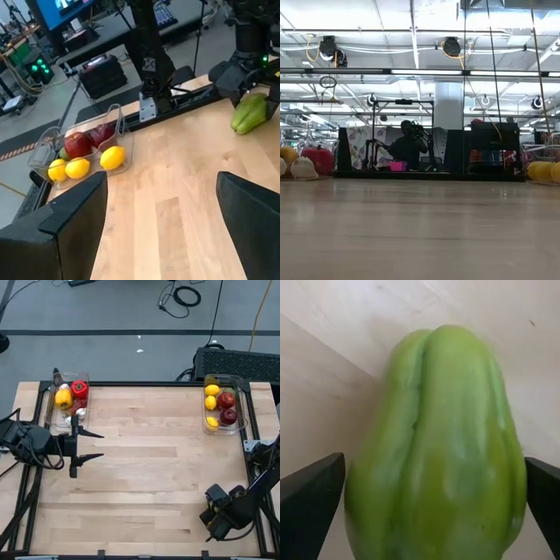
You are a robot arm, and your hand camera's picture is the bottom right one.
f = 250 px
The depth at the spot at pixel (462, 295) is 4.6 inches.
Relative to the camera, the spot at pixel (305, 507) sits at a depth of 2.9 inches.
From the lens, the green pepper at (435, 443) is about 3.4 inches away.
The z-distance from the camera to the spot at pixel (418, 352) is 3.7 inches.
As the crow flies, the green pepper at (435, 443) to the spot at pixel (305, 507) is 1.8 inches.
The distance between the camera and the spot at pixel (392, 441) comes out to 3.4 inches.
